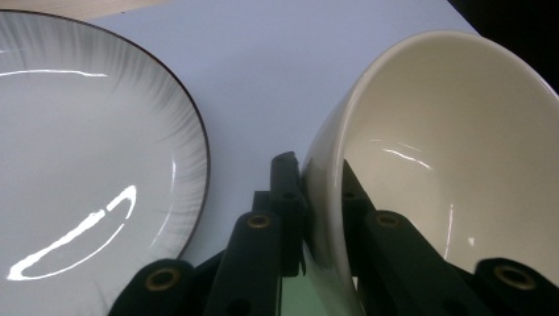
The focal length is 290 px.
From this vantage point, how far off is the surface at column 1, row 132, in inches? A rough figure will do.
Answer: 6 in
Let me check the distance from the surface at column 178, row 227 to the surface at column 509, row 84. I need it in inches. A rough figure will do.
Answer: 6 in
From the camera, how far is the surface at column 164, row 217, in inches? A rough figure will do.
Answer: 6 in
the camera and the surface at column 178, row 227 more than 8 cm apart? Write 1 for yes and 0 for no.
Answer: 1
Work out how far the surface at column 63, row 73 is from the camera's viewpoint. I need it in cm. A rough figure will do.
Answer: 17 cm
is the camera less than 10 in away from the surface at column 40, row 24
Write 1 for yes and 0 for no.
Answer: 1
